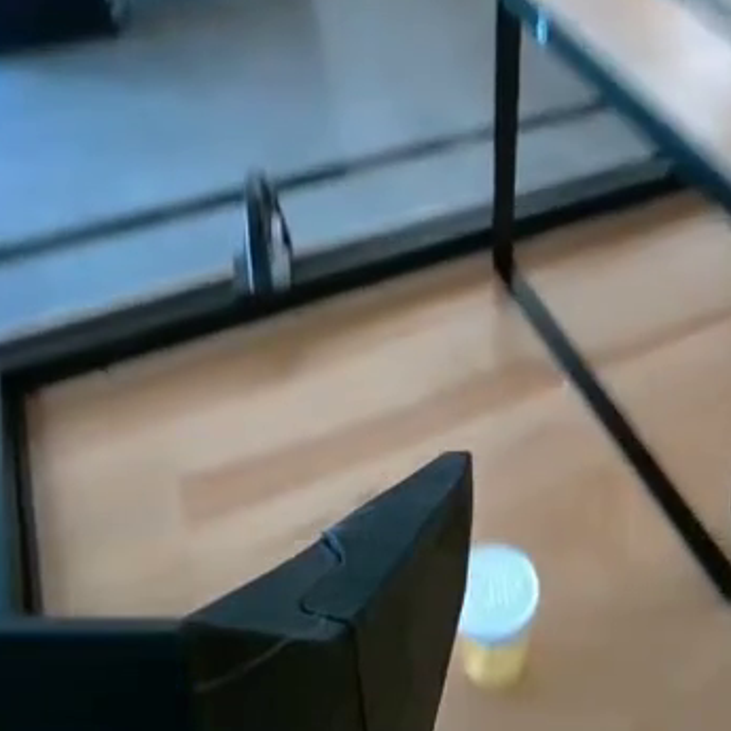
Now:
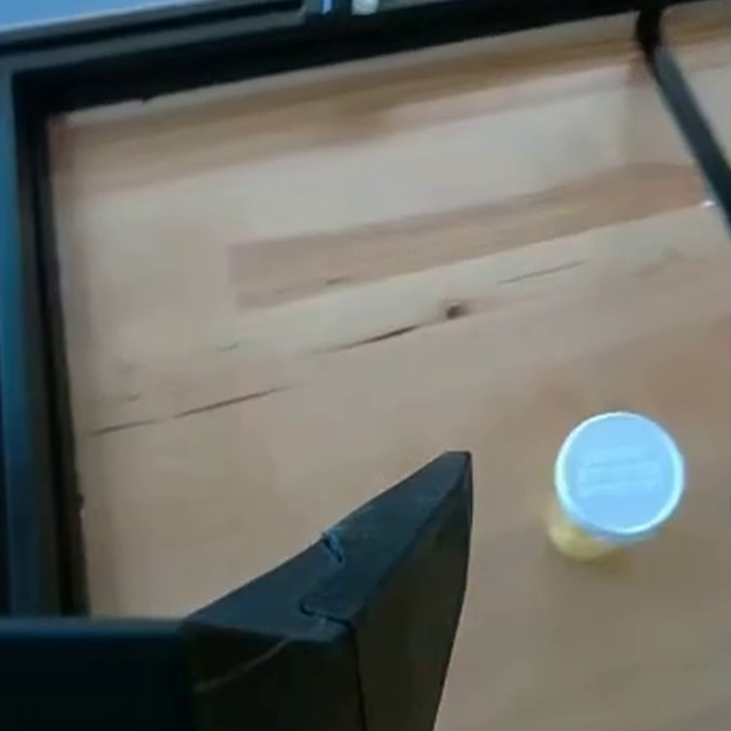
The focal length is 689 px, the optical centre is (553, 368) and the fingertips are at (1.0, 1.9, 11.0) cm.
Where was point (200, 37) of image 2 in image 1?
[151, 321]
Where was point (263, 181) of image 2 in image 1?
[205, 421]
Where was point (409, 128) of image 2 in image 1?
[323, 362]
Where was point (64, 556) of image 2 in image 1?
out of view
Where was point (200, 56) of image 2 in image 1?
[151, 335]
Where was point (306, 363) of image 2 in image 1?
[246, 560]
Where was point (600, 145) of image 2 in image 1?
[476, 352]
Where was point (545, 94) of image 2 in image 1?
[429, 320]
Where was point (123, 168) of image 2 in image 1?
[87, 429]
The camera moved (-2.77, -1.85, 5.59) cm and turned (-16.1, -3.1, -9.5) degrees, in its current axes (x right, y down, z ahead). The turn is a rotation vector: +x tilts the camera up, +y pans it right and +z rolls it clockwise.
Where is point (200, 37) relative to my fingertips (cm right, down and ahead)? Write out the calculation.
Match in image 1: (151, 321)
Lens distortion: small, but the parallax is too slight for a reliable depth
Depth by eye ≈ 24.5 cm
Right of the camera ≈ -12.7 cm
Down from the camera ≈ -11.9 cm
From the fingertips = (right, down, depth) - fingertips = (-12.7, -11.9, 24.5) - (1.0, 1.9, 11.0) = (-13.7, -13.8, 13.5) cm
Is that point where the fingertips would close? no
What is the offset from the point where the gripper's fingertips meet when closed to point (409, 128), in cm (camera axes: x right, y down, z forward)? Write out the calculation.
Match in image 1: (323, 362)
Lens distortion: small
Corrected for the turn = (323, 362) rotated by (16.1, 3.1, 9.5) degrees = (374, 128)
Parallax in x = 374 - 409 = -35 px
Pixels from centre = 374 - 553 = -179 px
Depth = (focal length * move right - pixels from centre * move ahead) / parallax = (689 * (-2.77) - (-179) * 5.59) / (-35) = (-1908.53 - (-1000.61)) / (-35) = -907.92 / (-35) = 25.9 cm
Right of the camera = (x - centre x) * depth / focal length = (409 - 553) * 25.9 / 689 = -5.4 cm
Down from the camera = (y - centre y) * depth / focal length = (128 - 368) * 25.9 / 689 = -9.0 cm
From the fingertips = (right, down, depth) - fingertips = (-5.4, -9.0, 25.9) - (1.0, 1.9, 11.0) = (-6.4, -10.9, 14.9) cm
Is that point where the fingertips would close? no
